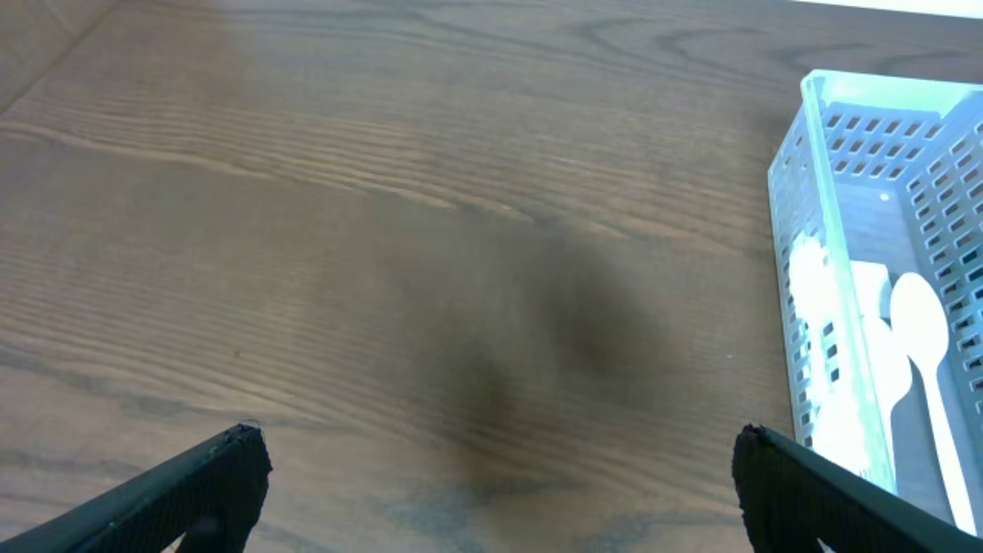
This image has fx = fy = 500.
Centering the tool tip on the spoon at (919, 323) calls for a sideways translation of eleven inches to the right.
Relative to my fingers, the white plastic utensil at (888, 360) is on my right.
Moving straight along its axis, the tool tip reaches the level of the spoon at (919, 323) after eight inches.
Along the tool axis, the white plastic utensil at (888, 360) sits beyond the tool tip by eight inches.
